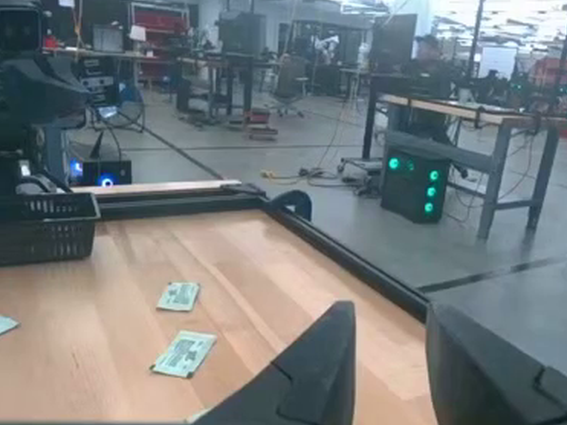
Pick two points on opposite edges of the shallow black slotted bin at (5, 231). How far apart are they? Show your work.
Actual span: about 7.5 cm
Edge pixels: (15, 197), (18, 264)
Apparent span = sqrt((18 - 15)^2 + (264 - 197)^2) = 67 px
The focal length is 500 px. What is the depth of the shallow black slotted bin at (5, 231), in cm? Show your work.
Depth = focal length * actual span / apparent span = 500 * 7.5 / 67 = 56.0 cm
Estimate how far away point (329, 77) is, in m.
4.754
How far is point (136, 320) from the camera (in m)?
0.468
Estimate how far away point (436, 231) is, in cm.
341.0
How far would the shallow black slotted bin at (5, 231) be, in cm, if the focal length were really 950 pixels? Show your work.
Depth = focal length * actual span / apparent span = 950 * 7.5 / 67 = 106.3 cm
